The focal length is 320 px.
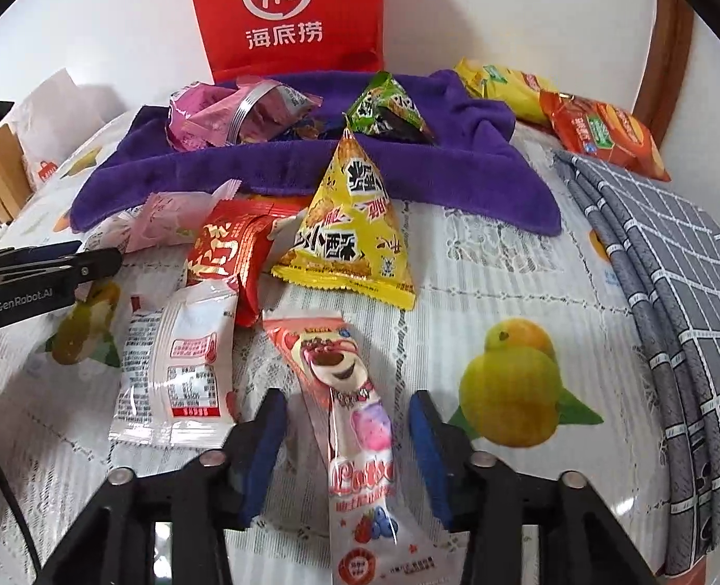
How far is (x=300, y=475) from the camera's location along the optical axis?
10.4cm

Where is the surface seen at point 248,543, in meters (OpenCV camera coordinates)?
(-0.041, 0.092, 0.087)

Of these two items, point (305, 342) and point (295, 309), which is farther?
point (295, 309)

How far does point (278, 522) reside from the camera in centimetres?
9.3

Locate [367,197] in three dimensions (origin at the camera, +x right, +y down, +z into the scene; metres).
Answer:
(0.004, -0.042, 0.138)

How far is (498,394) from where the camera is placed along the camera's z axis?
12.6cm

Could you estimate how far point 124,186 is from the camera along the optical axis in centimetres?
19.8

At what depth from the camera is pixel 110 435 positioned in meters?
0.106

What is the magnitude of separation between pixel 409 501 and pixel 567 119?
0.384 meters

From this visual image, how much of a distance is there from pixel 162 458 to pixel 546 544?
0.464 ft

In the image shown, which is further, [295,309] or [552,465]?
[295,309]

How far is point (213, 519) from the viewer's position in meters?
0.051

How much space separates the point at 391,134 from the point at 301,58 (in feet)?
0.675

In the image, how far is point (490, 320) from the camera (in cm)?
15.0

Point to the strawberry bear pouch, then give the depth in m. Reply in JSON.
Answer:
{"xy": [357, 429], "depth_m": 0.106}

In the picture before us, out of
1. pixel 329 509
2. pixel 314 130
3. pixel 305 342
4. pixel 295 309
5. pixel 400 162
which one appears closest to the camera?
pixel 329 509

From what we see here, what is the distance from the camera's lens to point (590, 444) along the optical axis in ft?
0.353

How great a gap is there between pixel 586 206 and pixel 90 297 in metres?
0.371
